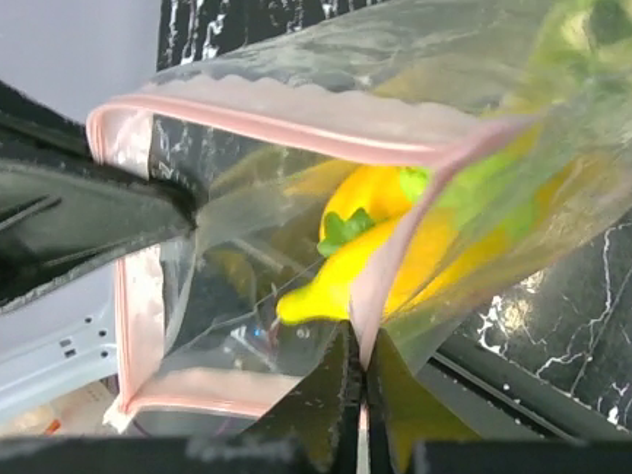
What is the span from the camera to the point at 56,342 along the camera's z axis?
521mm

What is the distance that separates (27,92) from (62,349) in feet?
1.145

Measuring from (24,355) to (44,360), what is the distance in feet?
0.059

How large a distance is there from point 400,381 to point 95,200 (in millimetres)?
99

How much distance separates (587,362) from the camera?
403 mm

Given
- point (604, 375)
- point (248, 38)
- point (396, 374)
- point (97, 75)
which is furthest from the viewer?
point (97, 75)

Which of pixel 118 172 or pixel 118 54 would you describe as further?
pixel 118 54

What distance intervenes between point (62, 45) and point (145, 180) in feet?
2.115

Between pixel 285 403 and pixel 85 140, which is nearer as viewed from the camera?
pixel 285 403

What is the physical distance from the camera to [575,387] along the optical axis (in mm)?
413

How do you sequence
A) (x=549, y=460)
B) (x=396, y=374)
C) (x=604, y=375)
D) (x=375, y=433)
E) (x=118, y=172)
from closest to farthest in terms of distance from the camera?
(x=549, y=460), (x=375, y=433), (x=396, y=374), (x=118, y=172), (x=604, y=375)

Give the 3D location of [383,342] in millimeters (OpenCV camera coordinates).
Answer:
(15, 23, 125)

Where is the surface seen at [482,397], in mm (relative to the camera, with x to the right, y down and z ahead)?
(142, 137, 471)

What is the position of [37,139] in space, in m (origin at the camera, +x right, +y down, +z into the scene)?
(-0.074, -0.026, 0.160)

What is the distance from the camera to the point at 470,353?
0.478 meters

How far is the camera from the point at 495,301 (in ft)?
1.471

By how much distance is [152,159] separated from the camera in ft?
0.522

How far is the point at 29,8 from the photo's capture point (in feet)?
2.205

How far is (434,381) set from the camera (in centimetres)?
50.1

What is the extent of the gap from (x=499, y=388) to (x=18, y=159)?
0.415 m

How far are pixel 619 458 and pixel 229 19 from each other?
64.3cm

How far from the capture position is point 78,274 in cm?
17.5

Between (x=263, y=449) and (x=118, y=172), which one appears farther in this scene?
(x=118, y=172)
